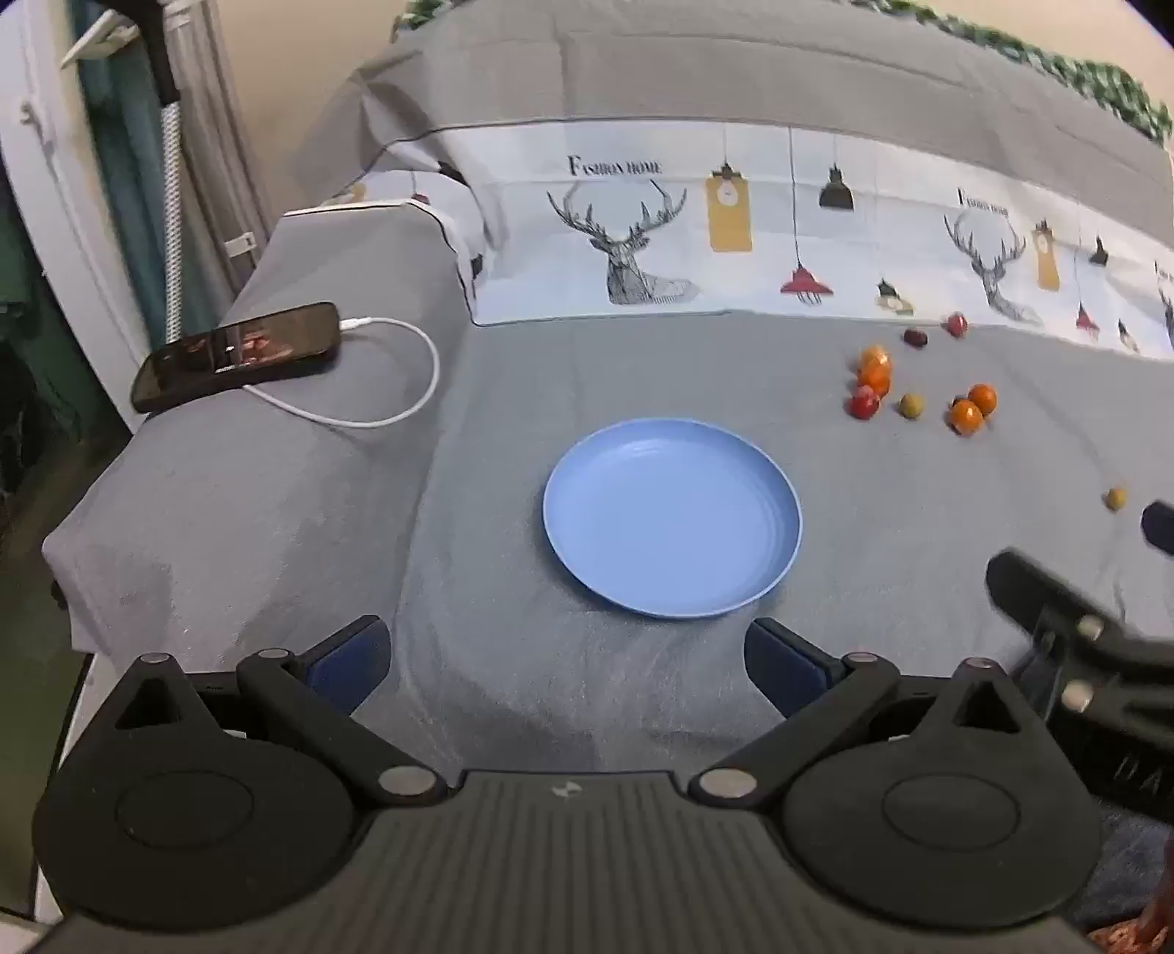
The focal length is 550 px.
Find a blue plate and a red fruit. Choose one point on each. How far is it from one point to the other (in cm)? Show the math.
Blue plate: pixel (674, 518), depth ≈ 42.5 cm
Red fruit: pixel (862, 405), depth ≈ 49.5 cm
Gap across the image ≈ 24.1 cm
Depth gap = 49.5 - 42.5 = 7.0 cm
Straight-line distance = √(gap across the image² + depth gap²) = √(24.1² + 7.0²) = 25.1 cm
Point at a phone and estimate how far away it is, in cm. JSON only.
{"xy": [291, 343], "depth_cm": 33.1}
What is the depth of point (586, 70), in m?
0.577
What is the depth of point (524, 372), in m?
0.580
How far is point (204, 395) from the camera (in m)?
0.307
